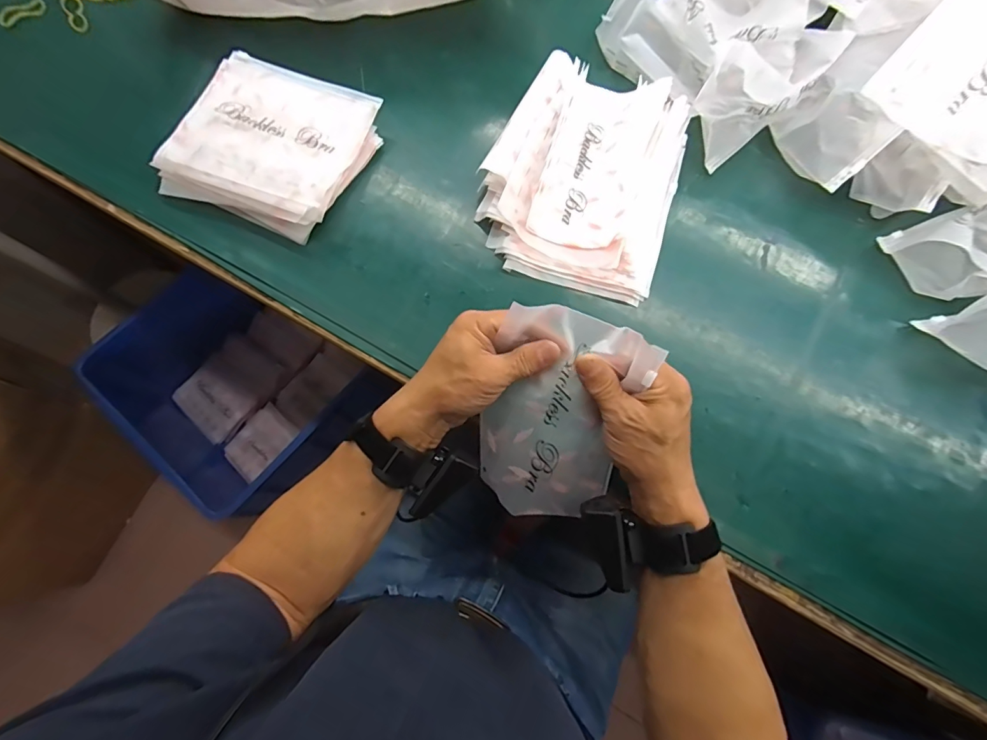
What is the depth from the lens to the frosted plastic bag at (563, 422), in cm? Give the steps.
Opposite edges: (599, 319), (511, 516)
Physical size across the view ≈ 18.0 cm
Size in the image = sqrt((599 - 511)^2 + (516 - 319)^2) = 216 px
Focal length ≈ 450 px
Depth = focal length * physical size / size in the image = 450 * 18.0 / 216 = 37.5 cm
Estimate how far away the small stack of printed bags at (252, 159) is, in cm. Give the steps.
Opposite edges: (186, 113), (357, 175)
Physical size across the view ≈ 20.1 cm
Size in the image = sqrt((357 - 186)^2 + (175 - 113)^2) = 182 px
Depth = focal length * physical size / size in the image = 450 * 20.1 / 182 = 49.7 cm
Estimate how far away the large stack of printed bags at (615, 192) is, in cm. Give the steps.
Opposite edges: (578, 58), (520, 273)
Physical size across the view ≈ 23.7 cm
Size in the image = sqrt((578 - 520)^2 + (273 - 58)^2) = 223 px
Depth = focal length * physical size / size in the image = 450 * 23.7 / 223 = 47.8 cm
